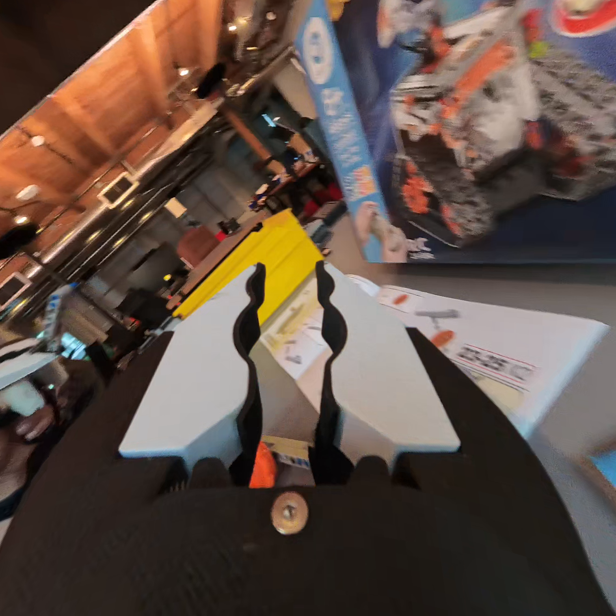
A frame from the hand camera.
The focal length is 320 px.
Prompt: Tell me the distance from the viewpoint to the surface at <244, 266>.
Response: 48.7 cm

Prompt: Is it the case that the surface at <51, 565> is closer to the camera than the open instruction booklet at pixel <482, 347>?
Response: yes

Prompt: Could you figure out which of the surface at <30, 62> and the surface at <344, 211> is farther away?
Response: the surface at <30, 62>

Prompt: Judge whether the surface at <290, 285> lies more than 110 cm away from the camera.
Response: no

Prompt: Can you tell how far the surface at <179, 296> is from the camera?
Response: 166.9 cm

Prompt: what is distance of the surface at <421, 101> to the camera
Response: 19.0 cm

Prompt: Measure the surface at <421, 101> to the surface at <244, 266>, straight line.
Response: 34.7 cm

